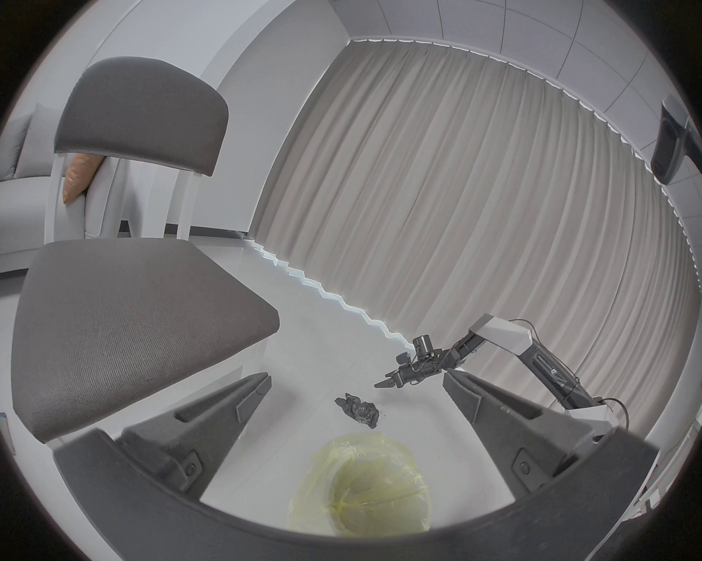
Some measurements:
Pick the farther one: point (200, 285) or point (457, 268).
point (457, 268)
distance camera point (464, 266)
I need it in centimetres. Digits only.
122
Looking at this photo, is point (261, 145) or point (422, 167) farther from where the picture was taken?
point (261, 145)
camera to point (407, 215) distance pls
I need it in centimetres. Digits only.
139
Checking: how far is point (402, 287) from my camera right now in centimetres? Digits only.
142
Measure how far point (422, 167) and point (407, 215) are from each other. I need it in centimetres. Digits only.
40
